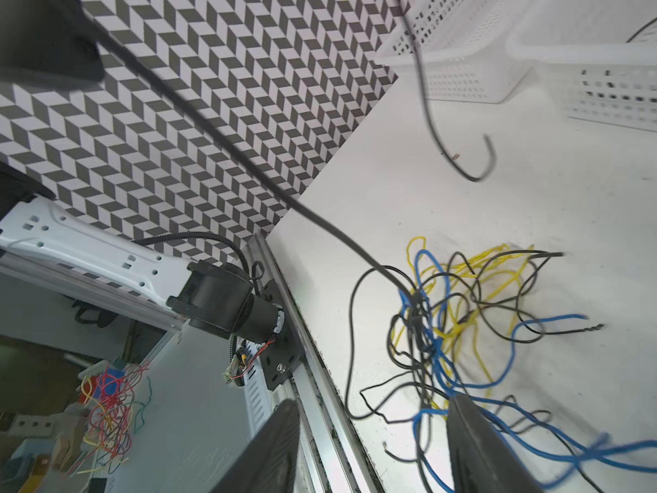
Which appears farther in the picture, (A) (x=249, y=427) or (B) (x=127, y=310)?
(B) (x=127, y=310)

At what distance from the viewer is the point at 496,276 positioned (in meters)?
0.275

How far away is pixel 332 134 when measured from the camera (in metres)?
0.706

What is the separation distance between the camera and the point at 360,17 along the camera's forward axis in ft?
2.032

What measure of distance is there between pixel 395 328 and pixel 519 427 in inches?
5.92

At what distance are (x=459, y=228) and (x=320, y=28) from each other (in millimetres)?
526

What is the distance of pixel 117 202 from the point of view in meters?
0.610

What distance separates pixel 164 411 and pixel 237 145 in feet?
1.807

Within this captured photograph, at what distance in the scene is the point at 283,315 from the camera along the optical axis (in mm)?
457

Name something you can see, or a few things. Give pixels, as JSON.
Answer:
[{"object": "black strand", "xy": [314, 217]}]

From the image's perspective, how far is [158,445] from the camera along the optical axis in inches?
21.47

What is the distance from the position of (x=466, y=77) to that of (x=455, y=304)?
1.027 ft

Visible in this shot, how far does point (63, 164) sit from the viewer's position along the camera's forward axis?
1.829 ft

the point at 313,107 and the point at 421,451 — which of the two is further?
the point at 313,107

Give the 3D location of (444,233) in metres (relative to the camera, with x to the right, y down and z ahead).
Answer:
(0.154, -0.016, 0.349)

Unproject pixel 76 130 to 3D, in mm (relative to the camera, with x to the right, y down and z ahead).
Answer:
(-439, -191, 544)

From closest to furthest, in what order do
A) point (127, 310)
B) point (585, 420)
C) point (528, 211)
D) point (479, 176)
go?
1. point (585, 420)
2. point (528, 211)
3. point (479, 176)
4. point (127, 310)

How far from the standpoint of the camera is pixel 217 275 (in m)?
0.368
